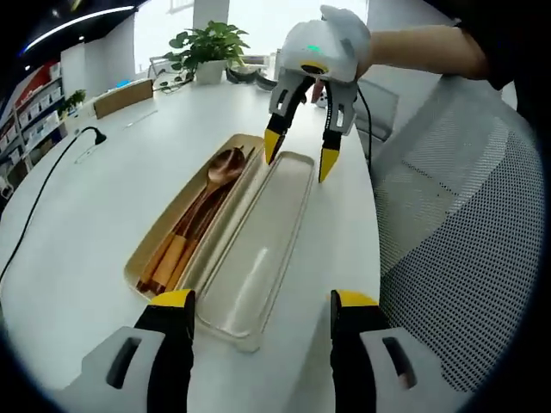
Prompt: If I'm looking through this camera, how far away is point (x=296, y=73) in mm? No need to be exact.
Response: 167 mm.

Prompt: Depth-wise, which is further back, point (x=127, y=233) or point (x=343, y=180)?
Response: Point (x=343, y=180).

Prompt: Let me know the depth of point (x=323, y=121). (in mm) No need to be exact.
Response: 405 mm.

